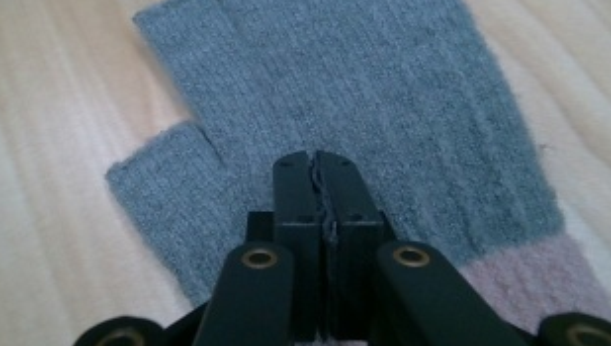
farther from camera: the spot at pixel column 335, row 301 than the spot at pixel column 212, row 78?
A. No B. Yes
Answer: A
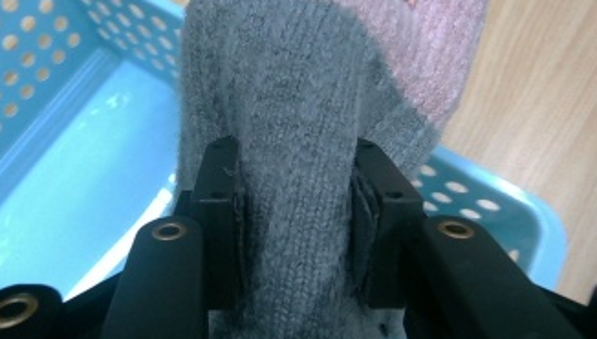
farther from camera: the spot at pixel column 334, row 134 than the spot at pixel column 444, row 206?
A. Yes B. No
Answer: B
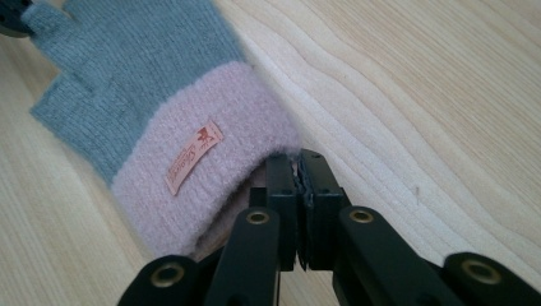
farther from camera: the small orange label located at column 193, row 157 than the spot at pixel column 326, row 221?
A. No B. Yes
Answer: B
